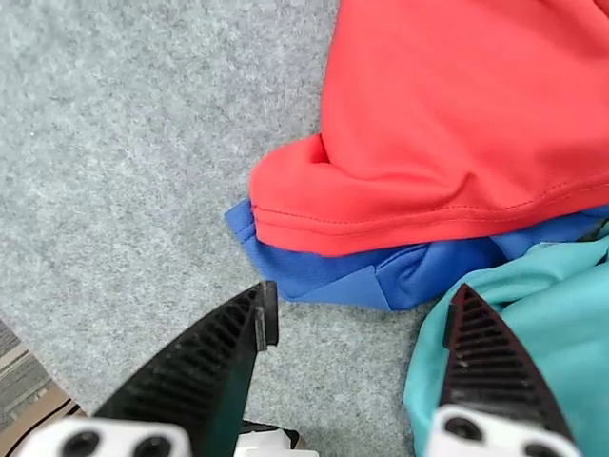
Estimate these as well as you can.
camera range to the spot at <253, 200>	0.222 metres.
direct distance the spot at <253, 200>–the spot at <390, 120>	0.079 metres.
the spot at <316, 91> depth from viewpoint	0.230 metres.
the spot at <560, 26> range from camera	0.177 metres.
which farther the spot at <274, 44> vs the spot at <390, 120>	The spot at <274, 44>.
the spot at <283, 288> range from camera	0.232 metres.
